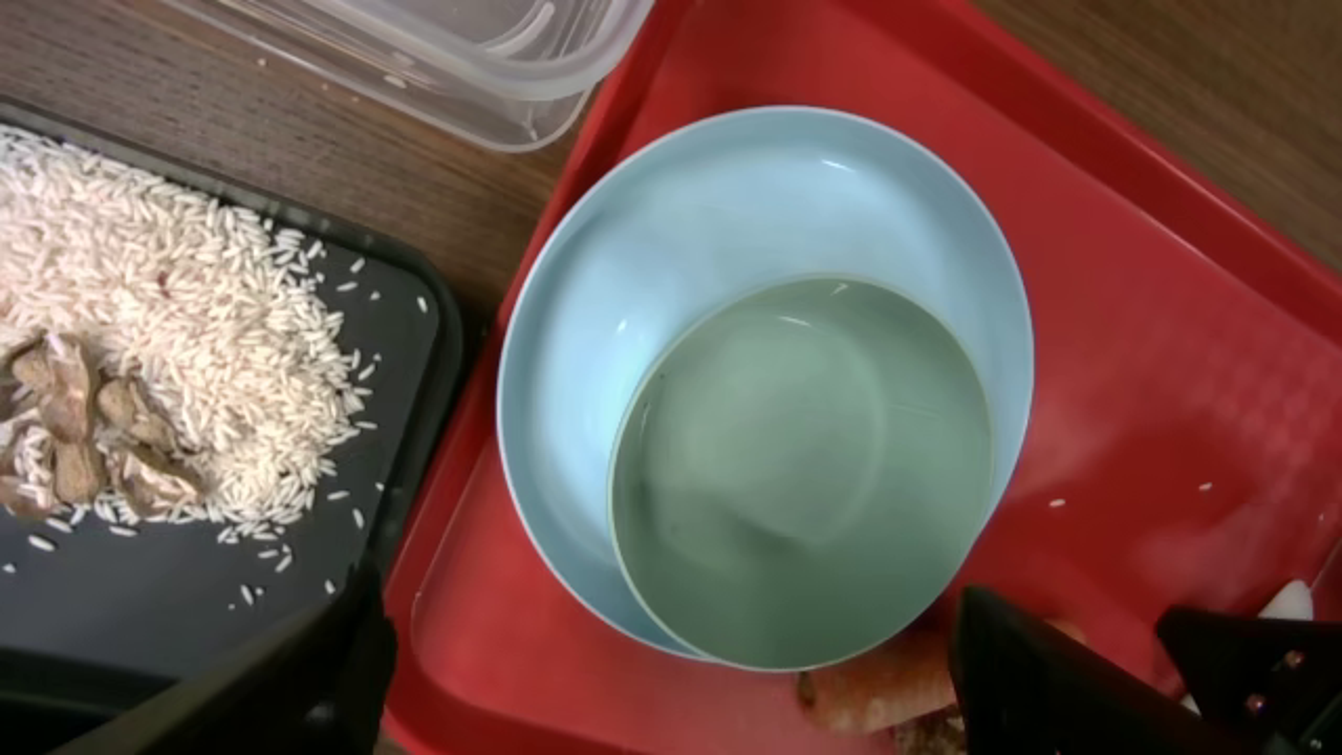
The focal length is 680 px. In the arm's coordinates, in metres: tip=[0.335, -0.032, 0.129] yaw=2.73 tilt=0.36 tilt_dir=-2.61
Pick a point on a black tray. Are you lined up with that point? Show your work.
Black tray: pixel (118, 621)
Spot straight below the gripper: (582, 413)
Offset right in the image: about -0.144 m
Offset up in the image: about -0.061 m
Image right, in the arm's axes = (cos(yaw), sin(yaw)) = (cos(2.73), sin(2.73)) = (-0.916, 0.400)
Image up, in the arm's axes = (-sin(yaw), cos(yaw)) = (-0.400, -0.916)
Move = offset right * image right + offset up * image up = -0.144 * (-0.916, 0.400) + (-0.061) * (-0.400, -0.916) = (0.156, -0.002) m
New position = tip + move = (0.335, -0.032) + (0.156, -0.002) = (0.491, -0.034) m
Distance to move = sqrt(0.156^2 + (-0.002)^2) = 0.156 m
Lined up (within 0.02 m)? 0.156 >= 0.02, so no
